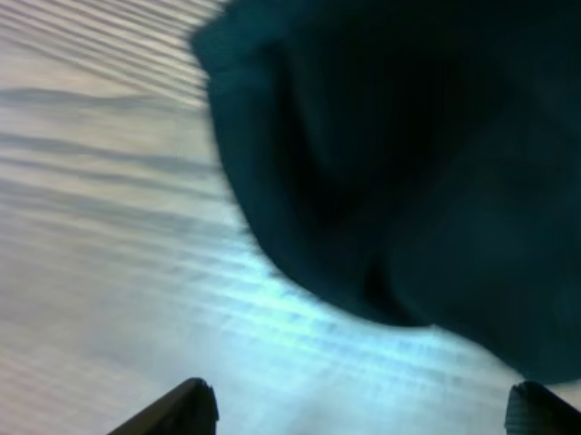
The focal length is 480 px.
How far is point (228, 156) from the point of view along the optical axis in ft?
0.504

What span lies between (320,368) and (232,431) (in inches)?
2.20

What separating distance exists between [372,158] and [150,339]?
0.123 m

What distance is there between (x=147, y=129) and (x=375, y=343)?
0.109 meters

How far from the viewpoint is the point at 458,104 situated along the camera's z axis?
0.131m

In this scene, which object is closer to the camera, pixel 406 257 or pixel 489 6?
pixel 489 6

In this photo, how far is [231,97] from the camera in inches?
5.71

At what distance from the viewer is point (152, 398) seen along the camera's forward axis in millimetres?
217

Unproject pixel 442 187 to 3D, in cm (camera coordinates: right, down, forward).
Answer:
(4.5, -0.9, 13.8)

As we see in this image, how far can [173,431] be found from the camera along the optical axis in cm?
7.8

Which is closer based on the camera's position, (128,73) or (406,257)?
(406,257)

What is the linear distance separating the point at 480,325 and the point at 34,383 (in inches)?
7.90

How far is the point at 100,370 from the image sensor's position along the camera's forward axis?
0.220 meters

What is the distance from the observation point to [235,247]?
17.7 centimetres

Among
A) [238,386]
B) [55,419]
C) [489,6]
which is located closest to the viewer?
[489,6]

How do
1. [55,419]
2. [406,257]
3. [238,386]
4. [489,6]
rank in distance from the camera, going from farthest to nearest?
[55,419] > [238,386] > [406,257] > [489,6]

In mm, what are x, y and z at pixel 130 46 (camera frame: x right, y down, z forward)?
(-50, -54, 162)

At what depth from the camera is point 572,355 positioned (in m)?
0.145

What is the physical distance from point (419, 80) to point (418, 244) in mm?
47

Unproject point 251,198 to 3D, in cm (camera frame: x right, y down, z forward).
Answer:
(-1.1, -0.6, 15.2)

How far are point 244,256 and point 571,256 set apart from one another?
0.360ft

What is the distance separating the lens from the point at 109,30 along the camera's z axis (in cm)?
16.2

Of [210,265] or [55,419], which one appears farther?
[55,419]
